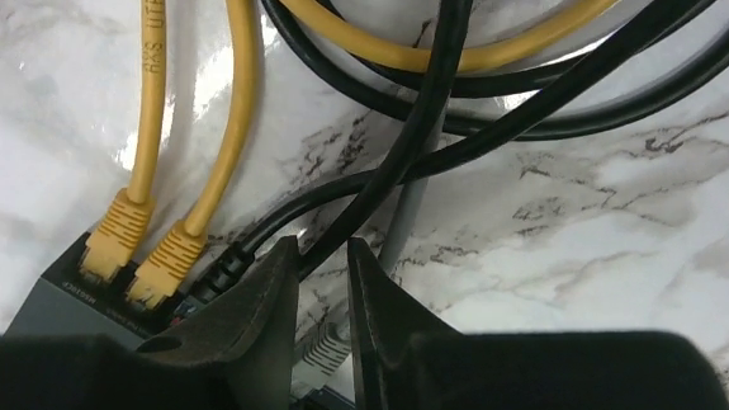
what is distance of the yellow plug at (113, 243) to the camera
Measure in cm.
15.4 centimeters
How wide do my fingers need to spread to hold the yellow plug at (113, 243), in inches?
0.5 inches
